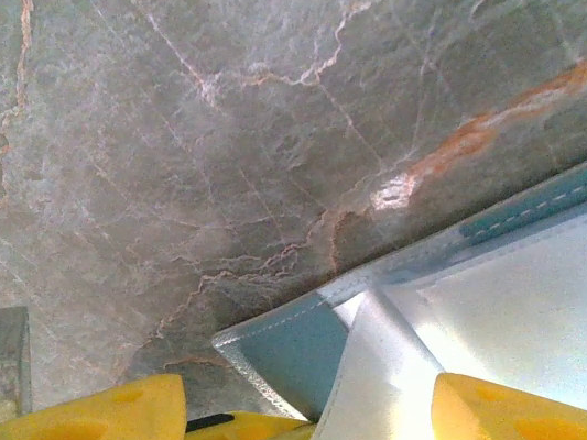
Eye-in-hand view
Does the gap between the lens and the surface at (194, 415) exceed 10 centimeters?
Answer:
yes
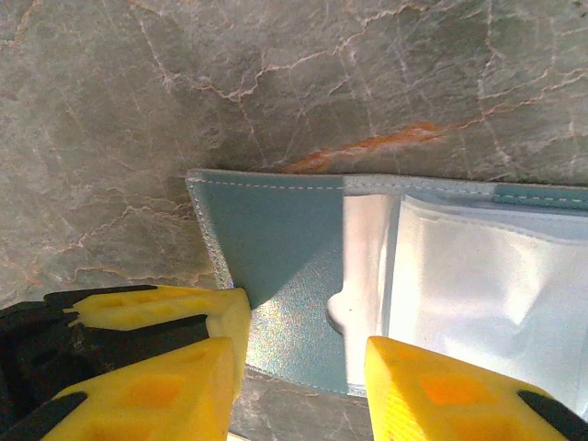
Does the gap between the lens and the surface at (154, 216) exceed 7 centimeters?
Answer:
yes
